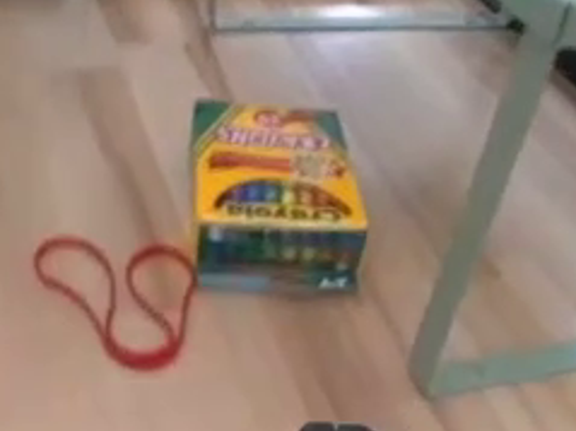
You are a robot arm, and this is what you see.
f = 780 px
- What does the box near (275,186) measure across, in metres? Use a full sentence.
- The estimated width of the box near (275,186) is 0.07 metres.
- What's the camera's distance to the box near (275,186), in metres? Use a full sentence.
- The box near (275,186) sits 0.34 metres from the camera.
